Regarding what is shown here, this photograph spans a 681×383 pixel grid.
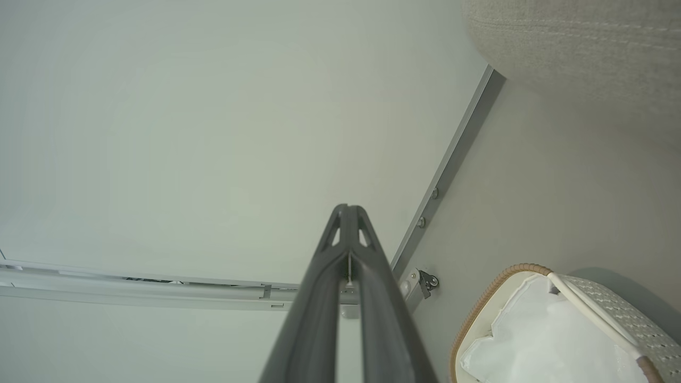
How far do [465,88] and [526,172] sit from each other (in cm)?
22.9

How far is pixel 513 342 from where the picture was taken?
0.423 metres

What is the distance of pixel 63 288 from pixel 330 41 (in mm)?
876

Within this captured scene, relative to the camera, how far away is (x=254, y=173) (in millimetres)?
645

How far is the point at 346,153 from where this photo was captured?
25.46 inches

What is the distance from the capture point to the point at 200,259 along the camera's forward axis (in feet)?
2.507

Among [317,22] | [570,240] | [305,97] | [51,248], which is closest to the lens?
[570,240]

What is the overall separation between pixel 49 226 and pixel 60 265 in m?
0.144

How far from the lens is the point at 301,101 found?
56.7 centimetres

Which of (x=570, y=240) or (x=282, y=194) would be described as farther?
(x=282, y=194)

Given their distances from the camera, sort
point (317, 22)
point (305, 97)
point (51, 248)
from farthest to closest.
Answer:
point (51, 248), point (305, 97), point (317, 22)

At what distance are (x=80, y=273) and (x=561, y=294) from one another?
1.111 metres

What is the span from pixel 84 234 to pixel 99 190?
158 millimetres

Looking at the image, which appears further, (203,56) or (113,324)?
(113,324)

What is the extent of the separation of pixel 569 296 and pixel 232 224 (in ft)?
2.304

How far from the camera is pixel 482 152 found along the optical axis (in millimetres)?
652

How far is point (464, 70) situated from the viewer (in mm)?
569

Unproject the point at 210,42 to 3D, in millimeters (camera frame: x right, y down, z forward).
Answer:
(-248, -285, 490)

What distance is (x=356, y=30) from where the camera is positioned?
0.507 metres

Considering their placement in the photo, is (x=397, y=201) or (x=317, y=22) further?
(x=397, y=201)

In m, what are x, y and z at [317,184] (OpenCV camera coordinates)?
(-0.057, -0.016, 0.685)

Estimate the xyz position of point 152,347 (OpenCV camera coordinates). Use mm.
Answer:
(-434, 361, 585)

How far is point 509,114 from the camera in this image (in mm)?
586
